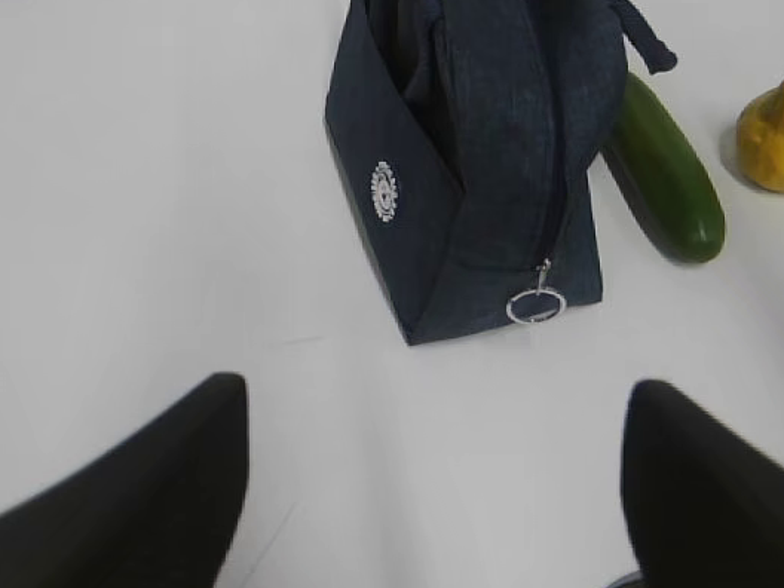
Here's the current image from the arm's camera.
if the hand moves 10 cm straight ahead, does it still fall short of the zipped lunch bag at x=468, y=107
Yes
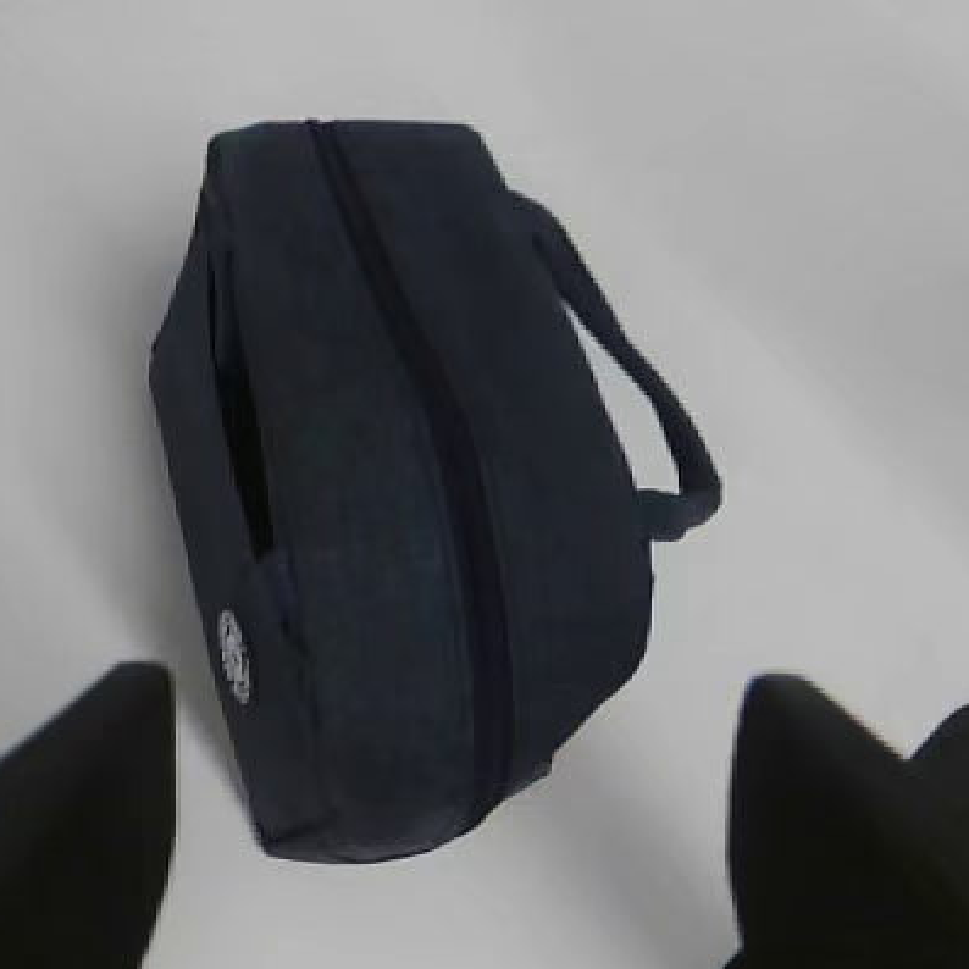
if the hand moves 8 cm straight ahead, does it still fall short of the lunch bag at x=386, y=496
Yes
